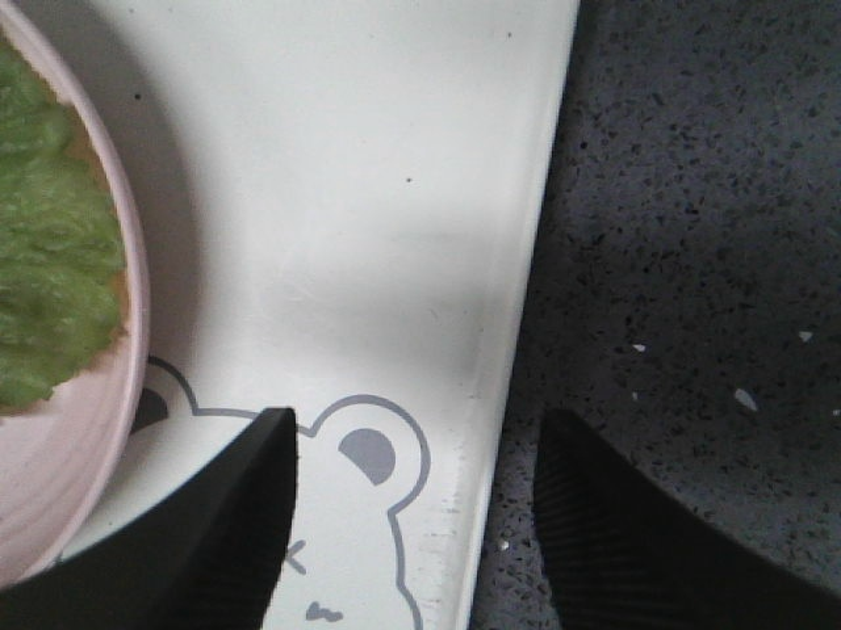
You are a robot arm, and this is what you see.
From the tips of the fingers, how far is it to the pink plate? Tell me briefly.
14.1 cm, roughly.
